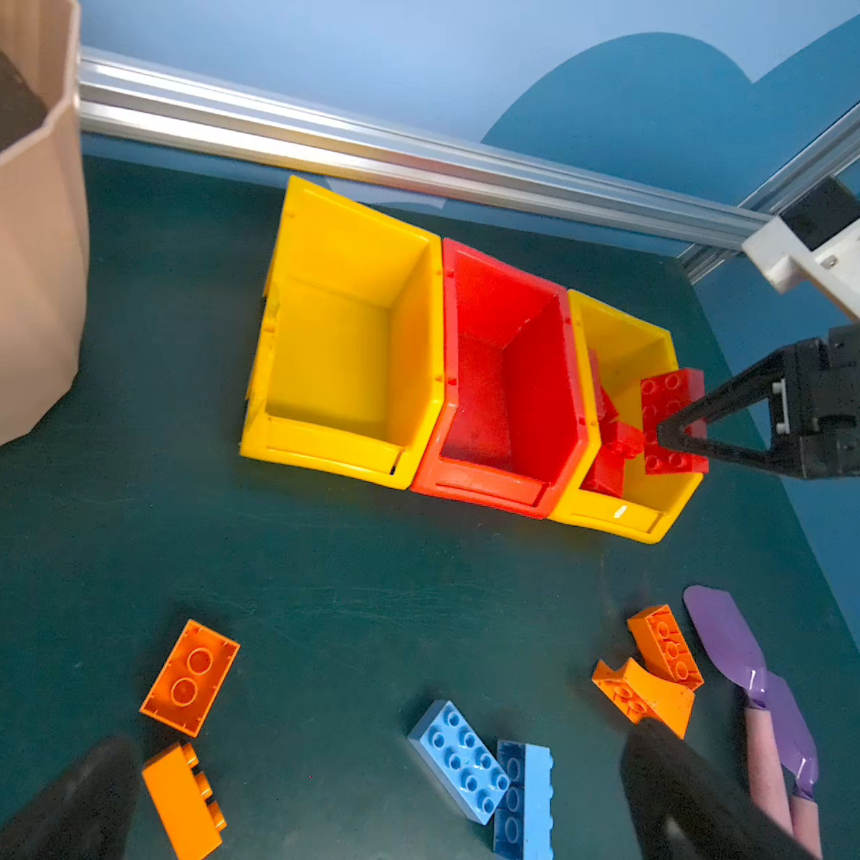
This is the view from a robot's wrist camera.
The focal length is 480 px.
<question>Out of the blue brick at <446, 742> and the red bin at <507, 443>, which is closer to where the gripper's fingertips are?</question>
<answer>The blue brick</answer>
<question>Seen from the wrist camera, is moving the red bin at <507, 443> toward the end yellow bin at <345, 386> a move to the right or to the left?</question>
<answer>Left</answer>
<question>To be placed on the end yellow bin at <345, 386>, does the blue brick at <446, 742> have to go down or up in the frame?</question>
<answer>Up</answer>
<question>Looking at this image, if the gripper moves 40 centimetres forward, will the fingertips travel beyond the end yellow bin at <345, 386>? Return a boolean.</question>
<answer>True</answer>
